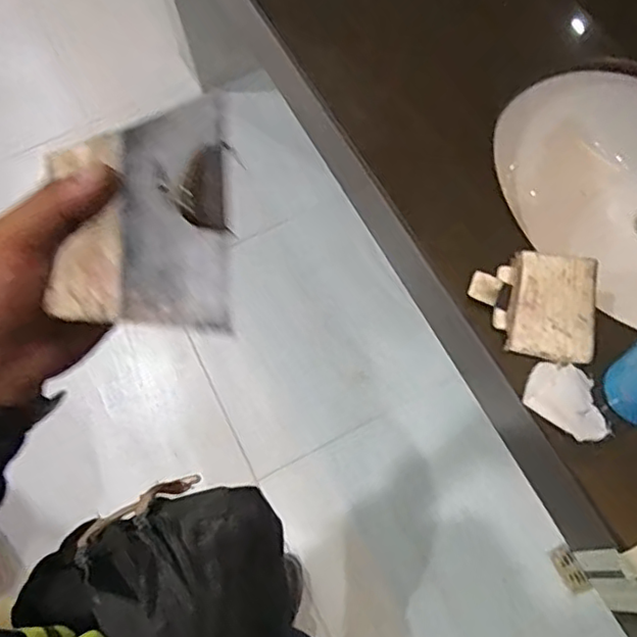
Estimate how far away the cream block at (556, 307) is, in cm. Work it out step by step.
Endpoints: (551, 255), (551, 362)
Real span ≈ 12.4 cm
Span in pixels = 362 - 255 = 107 px
Focal length ≈ 630 px
Distance = focal length × real span / span in pixels = 630 × 12.4 / 107 = 73.0 cm
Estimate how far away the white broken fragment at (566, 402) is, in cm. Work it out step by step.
Endpoints: (528, 377), (611, 431)
Real span ≈ 10.9 cm
Span in pixels = √((611 - 528)² + (431 - 377)²) = 99 px
Distance = focal length × real span / span in pixels = 630 × 10.9 / 99 = 69.4 cm
